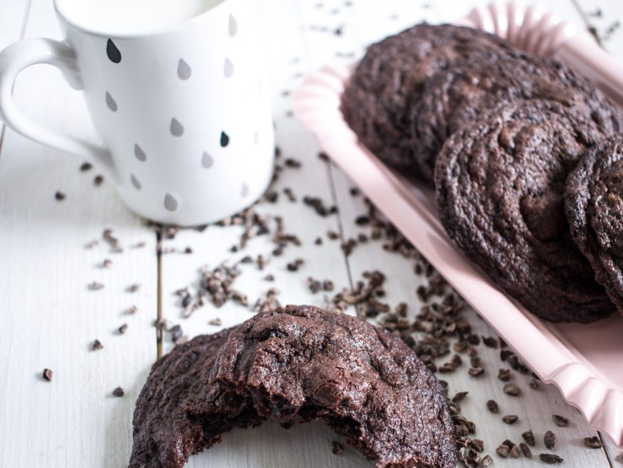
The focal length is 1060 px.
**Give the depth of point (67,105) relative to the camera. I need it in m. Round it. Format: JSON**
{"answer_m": 0.49}

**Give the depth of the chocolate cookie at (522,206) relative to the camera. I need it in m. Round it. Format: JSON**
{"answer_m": 0.38}

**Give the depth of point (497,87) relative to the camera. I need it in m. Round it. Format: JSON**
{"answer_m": 0.41}

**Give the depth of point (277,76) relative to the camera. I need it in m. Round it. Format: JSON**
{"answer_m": 0.50}

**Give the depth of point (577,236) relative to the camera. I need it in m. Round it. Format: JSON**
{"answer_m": 0.36}

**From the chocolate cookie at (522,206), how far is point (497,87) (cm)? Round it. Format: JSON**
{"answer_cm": 6}

